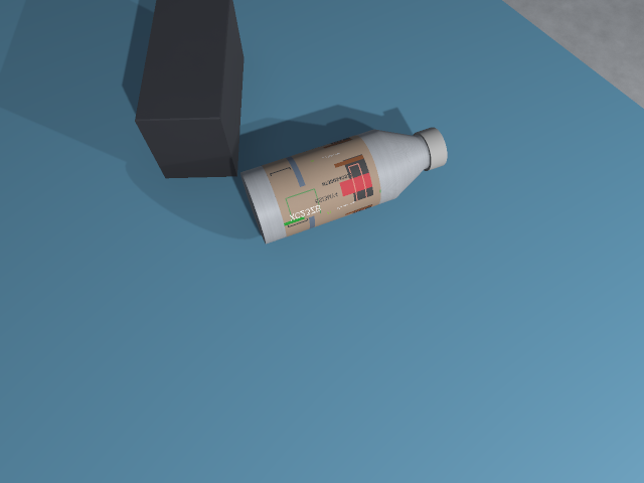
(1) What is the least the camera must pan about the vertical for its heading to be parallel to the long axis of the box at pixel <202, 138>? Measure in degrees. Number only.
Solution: 1
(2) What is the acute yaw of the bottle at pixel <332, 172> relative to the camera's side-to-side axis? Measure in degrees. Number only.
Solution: 22
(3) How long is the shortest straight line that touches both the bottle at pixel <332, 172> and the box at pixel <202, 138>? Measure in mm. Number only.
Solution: 21
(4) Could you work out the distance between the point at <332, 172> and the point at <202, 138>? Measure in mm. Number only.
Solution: 96
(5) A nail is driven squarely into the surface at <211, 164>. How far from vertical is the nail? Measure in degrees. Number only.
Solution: 90
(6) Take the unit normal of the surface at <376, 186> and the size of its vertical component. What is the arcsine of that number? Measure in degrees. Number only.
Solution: 30
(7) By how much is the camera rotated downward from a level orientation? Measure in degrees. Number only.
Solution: 64
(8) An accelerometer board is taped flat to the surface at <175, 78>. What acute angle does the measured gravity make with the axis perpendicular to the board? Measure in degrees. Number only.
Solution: 0
